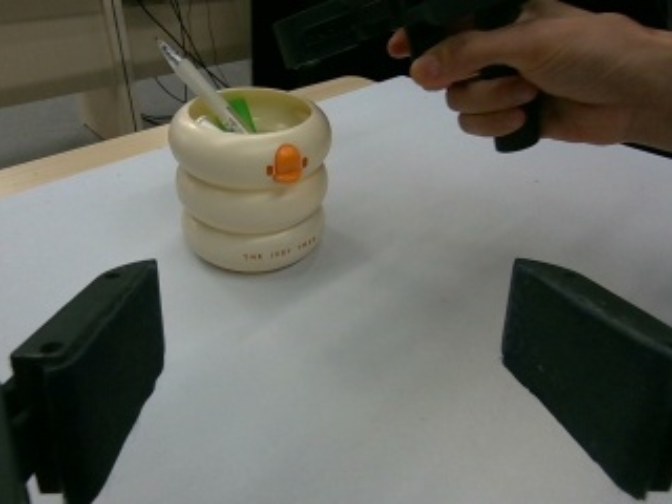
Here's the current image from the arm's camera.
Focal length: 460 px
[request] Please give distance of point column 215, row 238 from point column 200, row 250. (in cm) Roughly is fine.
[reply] 2
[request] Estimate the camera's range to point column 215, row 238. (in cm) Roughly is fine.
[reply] 29
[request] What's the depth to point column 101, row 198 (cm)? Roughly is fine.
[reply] 37
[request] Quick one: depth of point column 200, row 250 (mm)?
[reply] 297
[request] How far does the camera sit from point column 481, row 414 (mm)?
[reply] 237
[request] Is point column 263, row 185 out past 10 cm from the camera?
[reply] yes
